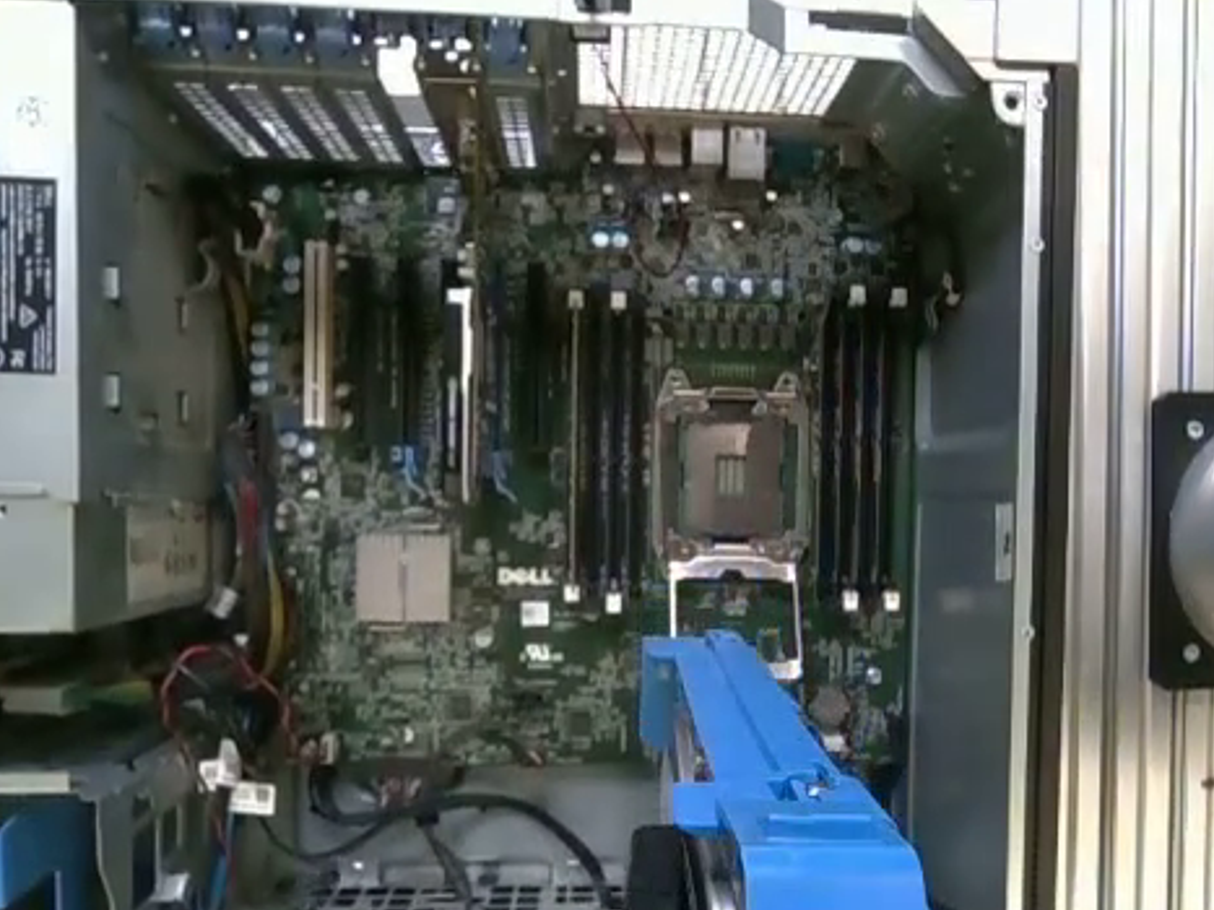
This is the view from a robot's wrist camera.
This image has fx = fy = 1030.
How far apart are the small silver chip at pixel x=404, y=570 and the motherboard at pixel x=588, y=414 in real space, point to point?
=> About 0.116 metres
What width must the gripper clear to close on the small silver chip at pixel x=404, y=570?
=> About 0.044 metres
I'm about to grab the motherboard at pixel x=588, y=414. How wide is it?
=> About 0.306 metres
